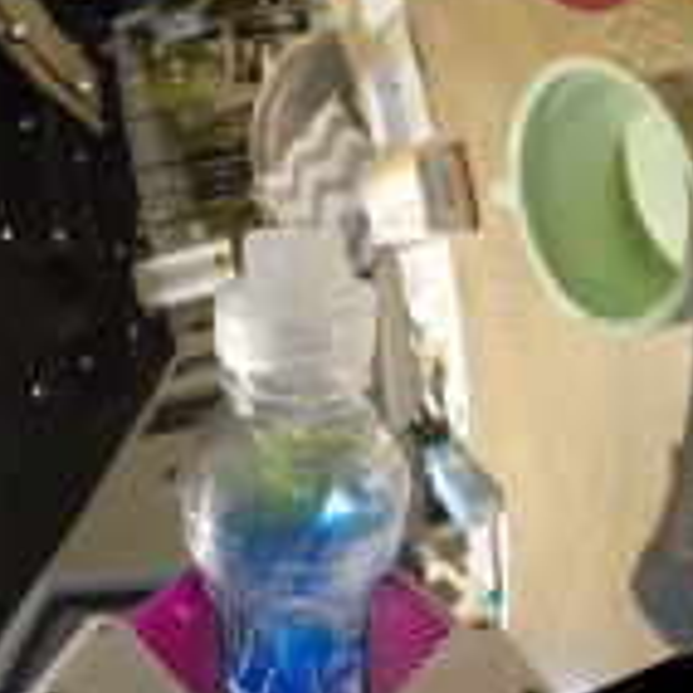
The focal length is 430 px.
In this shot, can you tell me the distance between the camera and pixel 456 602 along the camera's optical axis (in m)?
0.462

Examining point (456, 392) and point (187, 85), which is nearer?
point (456, 392)

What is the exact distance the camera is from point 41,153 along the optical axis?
10.655ft

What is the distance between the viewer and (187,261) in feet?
16.410

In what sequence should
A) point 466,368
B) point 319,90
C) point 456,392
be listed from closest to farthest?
point 466,368 → point 456,392 → point 319,90

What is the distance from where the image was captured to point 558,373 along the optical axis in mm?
278

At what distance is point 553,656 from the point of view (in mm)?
271

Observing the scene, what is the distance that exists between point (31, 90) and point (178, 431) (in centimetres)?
415.1

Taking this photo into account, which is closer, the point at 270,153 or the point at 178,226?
the point at 270,153

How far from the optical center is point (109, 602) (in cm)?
156.8

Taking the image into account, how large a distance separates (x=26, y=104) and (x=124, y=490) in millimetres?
4026

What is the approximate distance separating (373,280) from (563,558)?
1223 millimetres

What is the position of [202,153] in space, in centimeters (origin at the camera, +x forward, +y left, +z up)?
(549.7, 198.4, 286.0)

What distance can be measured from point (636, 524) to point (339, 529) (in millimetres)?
220

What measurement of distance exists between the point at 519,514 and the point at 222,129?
6456mm

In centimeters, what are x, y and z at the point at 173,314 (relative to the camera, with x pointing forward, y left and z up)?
(637.7, 272.2, 55.1)

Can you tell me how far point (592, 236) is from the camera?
6.61 inches

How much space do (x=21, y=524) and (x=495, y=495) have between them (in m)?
2.910

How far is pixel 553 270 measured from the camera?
0.535 ft

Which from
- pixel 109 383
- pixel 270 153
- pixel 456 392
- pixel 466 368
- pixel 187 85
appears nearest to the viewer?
pixel 466 368

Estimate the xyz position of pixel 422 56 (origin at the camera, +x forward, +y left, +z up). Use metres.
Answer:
(0.343, -0.084, 0.290)

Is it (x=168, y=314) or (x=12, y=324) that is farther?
(x=168, y=314)

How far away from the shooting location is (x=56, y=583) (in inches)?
62.44
